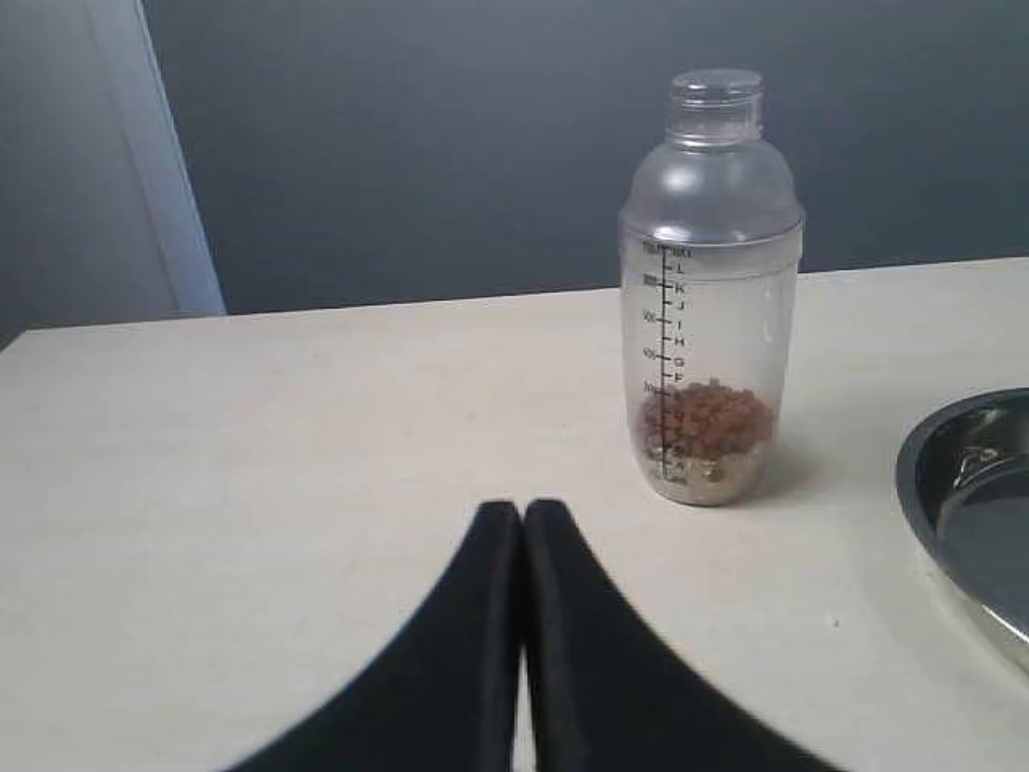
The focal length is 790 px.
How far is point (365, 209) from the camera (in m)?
1.010
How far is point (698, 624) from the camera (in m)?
0.364
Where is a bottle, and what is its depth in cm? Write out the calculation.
Location: (708, 290)
Opposite edges: (712, 71), (712, 505)
Span in the image = 505 - 71 = 434 px
Real span ~ 22.3 cm
Distance = focal length * real span / span in the image = 790 * 22.3 / 434 = 40.6 cm
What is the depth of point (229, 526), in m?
0.453
